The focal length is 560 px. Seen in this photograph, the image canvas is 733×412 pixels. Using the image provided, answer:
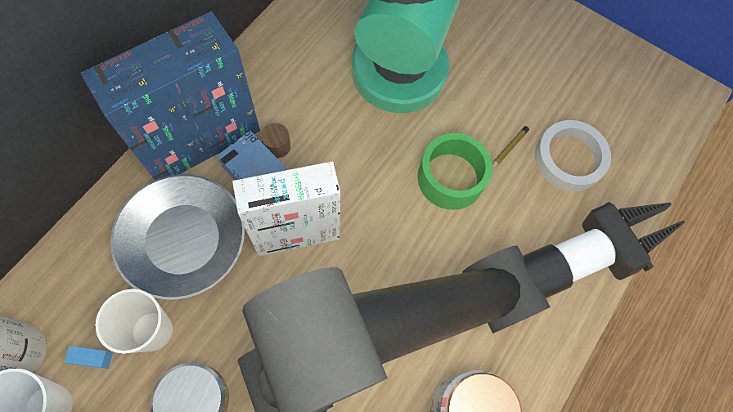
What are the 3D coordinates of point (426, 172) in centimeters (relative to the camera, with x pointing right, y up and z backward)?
(8.0, 4.4, -74.4)

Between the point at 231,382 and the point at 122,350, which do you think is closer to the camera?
the point at 122,350

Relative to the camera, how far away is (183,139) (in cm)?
71.0

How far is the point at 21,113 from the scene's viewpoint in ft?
2.215

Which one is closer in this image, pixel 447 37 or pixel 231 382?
pixel 231 382

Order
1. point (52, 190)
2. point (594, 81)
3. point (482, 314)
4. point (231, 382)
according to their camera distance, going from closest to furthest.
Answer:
point (482, 314)
point (231, 382)
point (52, 190)
point (594, 81)

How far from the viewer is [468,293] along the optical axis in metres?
0.502

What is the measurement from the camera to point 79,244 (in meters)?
0.735

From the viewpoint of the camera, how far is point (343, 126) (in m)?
0.816

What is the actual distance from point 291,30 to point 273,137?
0.679ft

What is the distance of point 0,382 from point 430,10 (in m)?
0.637

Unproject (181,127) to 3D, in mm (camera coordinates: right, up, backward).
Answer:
(-227, 97, -684)

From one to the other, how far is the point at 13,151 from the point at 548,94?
29.24 inches

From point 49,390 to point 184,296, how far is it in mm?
171

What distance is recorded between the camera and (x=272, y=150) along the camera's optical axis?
767 millimetres

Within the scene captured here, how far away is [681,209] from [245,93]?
132.0cm

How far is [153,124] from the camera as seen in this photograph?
648 millimetres

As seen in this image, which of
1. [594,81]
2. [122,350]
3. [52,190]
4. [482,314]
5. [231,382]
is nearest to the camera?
[482,314]

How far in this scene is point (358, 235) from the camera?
75.9 cm

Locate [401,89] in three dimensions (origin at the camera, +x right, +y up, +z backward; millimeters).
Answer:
(50, 167, -802)

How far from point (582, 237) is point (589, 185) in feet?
0.570

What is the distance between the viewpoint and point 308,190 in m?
0.593

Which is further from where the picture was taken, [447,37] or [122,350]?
[447,37]
